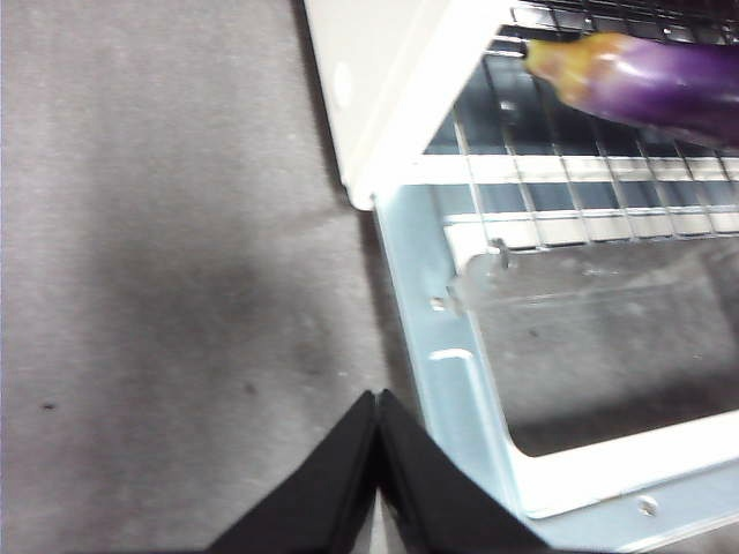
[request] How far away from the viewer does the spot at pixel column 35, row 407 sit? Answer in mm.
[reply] Estimated at 199 millimeters.
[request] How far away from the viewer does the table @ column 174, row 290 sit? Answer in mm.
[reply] Estimated at 232 millimeters.
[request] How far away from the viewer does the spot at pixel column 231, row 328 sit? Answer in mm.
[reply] Estimated at 233 millimeters.
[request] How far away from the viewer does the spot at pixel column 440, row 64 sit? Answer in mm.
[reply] Estimated at 165 millimeters.
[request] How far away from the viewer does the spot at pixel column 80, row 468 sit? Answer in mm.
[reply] Estimated at 196 millimeters.
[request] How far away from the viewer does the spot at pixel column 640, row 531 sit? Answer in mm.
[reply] Estimated at 203 millimeters.
